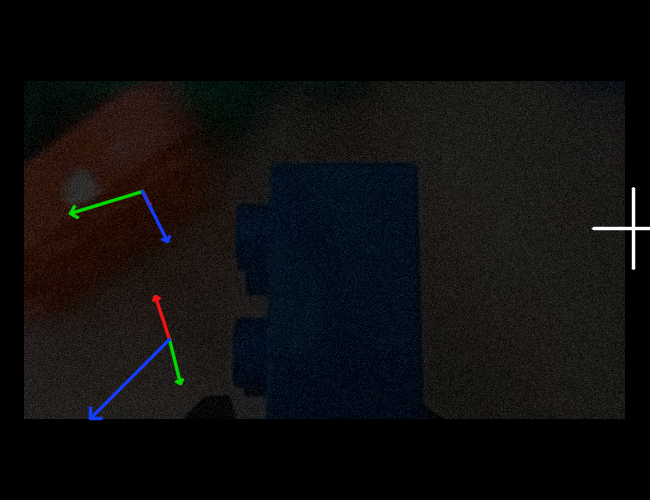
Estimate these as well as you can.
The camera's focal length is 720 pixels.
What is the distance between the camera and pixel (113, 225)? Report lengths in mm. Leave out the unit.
170

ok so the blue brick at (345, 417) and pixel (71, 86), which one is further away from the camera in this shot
pixel (71, 86)

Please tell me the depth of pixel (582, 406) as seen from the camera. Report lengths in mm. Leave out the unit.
168

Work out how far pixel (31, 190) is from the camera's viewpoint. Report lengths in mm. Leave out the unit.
165

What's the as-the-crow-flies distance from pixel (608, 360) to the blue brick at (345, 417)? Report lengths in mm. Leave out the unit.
106

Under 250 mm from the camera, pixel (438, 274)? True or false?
True

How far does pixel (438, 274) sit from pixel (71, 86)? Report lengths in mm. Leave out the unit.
110

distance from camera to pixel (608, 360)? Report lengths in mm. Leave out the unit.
171

